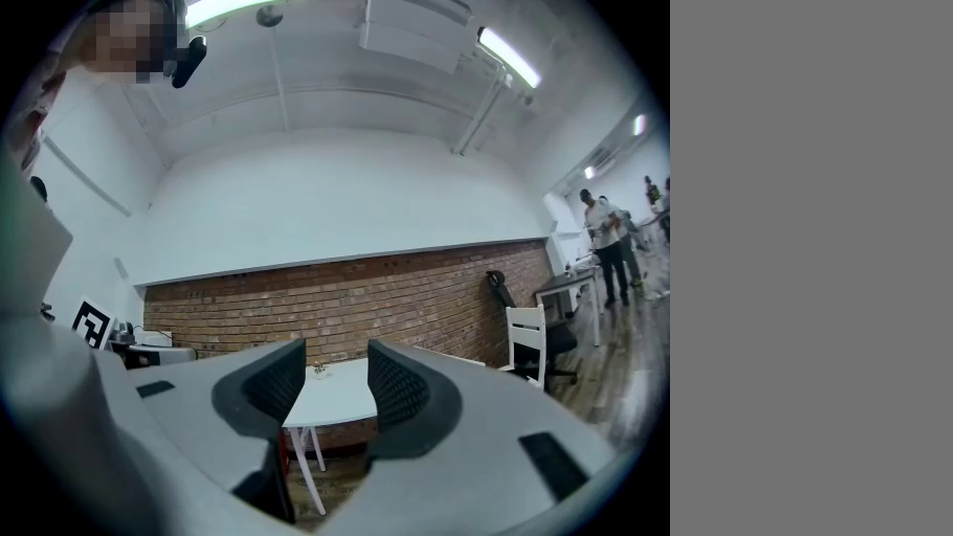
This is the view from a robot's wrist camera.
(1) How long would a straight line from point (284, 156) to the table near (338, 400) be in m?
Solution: about 1.88 metres
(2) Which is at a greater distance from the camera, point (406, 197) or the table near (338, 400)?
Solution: point (406, 197)
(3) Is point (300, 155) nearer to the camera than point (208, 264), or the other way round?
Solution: point (208, 264)
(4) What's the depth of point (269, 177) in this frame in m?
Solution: about 1.24 metres
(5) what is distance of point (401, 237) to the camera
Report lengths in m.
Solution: about 1.10 metres
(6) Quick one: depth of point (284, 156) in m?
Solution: about 1.34 metres
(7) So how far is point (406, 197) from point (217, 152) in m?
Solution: about 2.19 metres
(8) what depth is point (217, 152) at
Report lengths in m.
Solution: about 1.39 metres
